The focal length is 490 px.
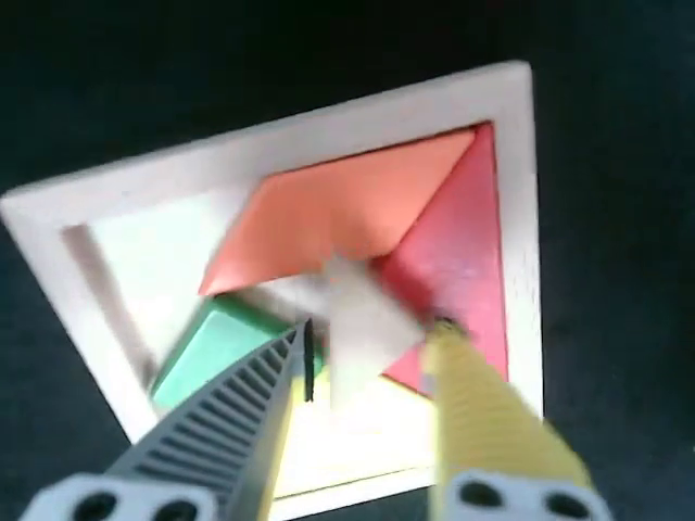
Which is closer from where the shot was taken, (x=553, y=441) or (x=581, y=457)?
(x=553, y=441)

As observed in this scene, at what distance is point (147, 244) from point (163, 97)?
0.111 feet

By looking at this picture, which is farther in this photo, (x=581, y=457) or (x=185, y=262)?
(x=581, y=457)

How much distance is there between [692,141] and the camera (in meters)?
0.12

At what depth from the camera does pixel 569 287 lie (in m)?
0.14

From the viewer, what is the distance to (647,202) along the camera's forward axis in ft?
0.42

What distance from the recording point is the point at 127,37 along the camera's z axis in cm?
9.7

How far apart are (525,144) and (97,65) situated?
0.09 meters

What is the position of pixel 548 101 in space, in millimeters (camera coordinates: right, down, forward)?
(48, -35, 112)

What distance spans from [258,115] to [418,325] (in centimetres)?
6.4

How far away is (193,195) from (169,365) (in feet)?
0.15

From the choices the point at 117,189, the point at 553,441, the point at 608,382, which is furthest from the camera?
the point at 608,382

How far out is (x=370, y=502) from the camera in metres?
0.17

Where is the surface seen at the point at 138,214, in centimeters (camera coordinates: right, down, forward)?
(-4.4, -0.9, 11.2)

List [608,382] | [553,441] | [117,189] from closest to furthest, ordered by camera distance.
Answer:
[553,441] < [117,189] < [608,382]

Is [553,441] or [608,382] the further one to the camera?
[608,382]

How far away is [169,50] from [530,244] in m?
0.10

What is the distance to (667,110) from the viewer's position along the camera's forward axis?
0.382 ft

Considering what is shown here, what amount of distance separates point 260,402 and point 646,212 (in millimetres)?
108

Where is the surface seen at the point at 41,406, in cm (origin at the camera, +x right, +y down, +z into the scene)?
(-8.1, 4.2, 13.7)

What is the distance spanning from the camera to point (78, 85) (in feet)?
0.33

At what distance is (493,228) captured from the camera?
0.12 metres

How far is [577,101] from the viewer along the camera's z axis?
11.3 centimetres
